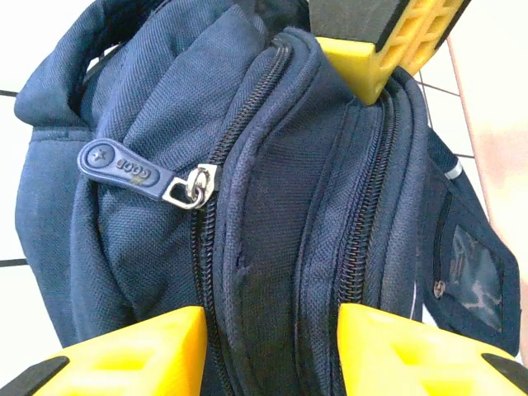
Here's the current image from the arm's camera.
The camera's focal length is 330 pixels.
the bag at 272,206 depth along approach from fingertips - 2.4 centimeters.
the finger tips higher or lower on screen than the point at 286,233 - Lower.
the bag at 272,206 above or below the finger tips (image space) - Above.
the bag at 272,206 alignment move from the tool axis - 0.1 centimeters right, 2.5 centimeters up.
